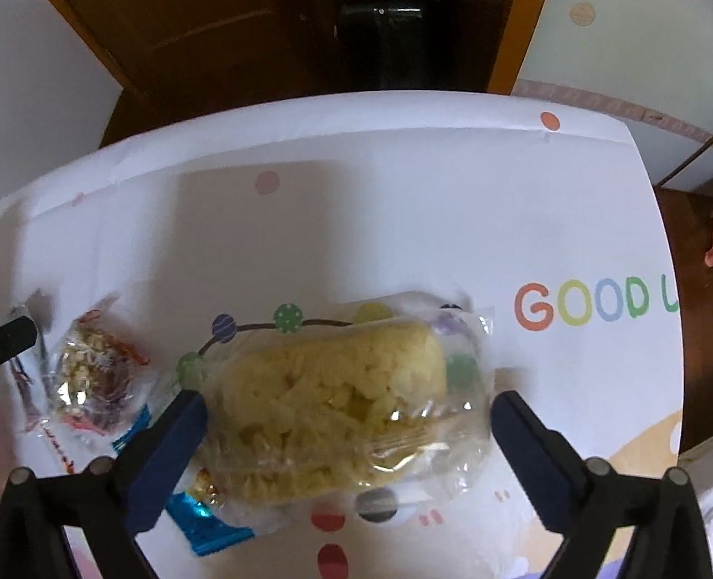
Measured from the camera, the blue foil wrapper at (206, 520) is 11.3 centimetres away.
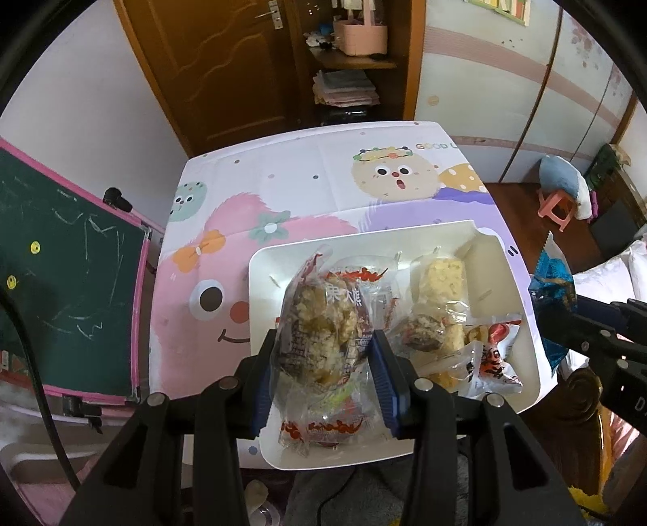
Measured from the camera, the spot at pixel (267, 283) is 32.0 centimetres away.
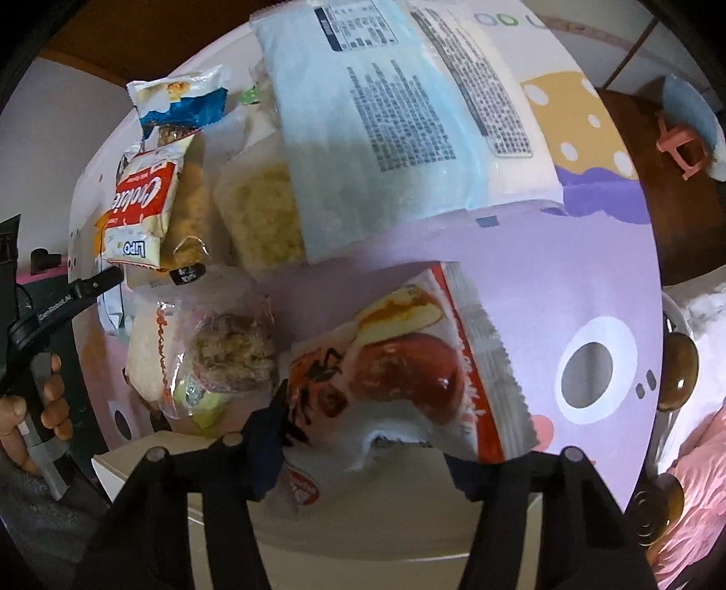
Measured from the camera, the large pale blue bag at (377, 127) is 8.4 centimetres away.
